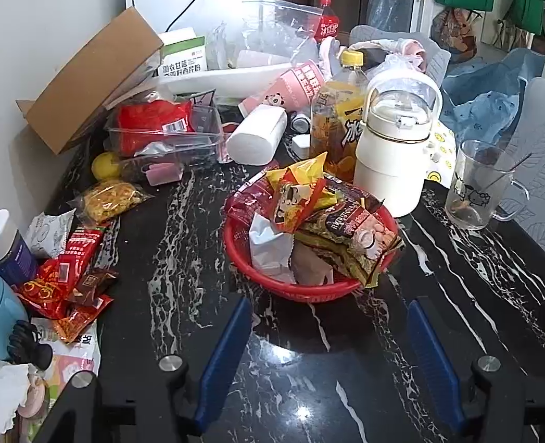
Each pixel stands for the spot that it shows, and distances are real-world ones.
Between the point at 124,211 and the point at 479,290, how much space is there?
19.62 inches

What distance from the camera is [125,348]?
0.284m

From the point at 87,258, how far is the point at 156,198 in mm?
148

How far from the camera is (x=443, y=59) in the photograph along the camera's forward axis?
557 mm

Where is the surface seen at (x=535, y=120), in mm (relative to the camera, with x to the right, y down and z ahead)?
(586, -235, 518)

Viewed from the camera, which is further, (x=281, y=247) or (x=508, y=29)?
(x=508, y=29)

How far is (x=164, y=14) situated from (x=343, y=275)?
99.4 cm

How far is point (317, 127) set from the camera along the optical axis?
443 mm

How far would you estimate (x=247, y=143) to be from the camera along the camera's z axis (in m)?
0.512

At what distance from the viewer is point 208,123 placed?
551 millimetres

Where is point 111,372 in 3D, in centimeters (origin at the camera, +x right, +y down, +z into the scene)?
(-16.4, 14.5, 26.2)

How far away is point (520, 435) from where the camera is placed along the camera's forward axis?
40 mm

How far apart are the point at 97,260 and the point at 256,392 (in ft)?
0.887

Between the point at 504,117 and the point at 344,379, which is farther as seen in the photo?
the point at 504,117

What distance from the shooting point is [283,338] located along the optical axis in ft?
0.958

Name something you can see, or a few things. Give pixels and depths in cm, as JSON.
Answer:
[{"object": "round red plastic basket", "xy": [276, 277], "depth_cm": 29.3}]

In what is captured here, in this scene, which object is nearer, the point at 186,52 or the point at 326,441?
the point at 326,441

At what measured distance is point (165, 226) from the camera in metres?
0.424
